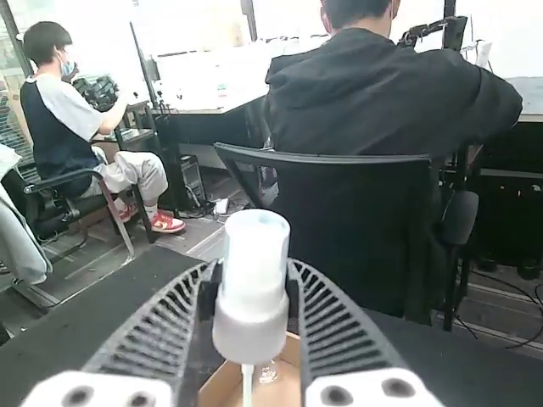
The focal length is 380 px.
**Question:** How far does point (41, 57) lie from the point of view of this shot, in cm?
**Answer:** 167.2 centimetres

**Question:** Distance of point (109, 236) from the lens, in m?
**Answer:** 2.352 metres

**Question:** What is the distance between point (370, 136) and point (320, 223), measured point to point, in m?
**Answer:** 0.187 metres

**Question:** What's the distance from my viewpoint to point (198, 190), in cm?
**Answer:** 251.0 centimetres

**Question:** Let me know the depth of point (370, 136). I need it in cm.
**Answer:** 68.1 centimetres

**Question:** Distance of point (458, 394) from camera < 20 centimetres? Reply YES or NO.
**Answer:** NO

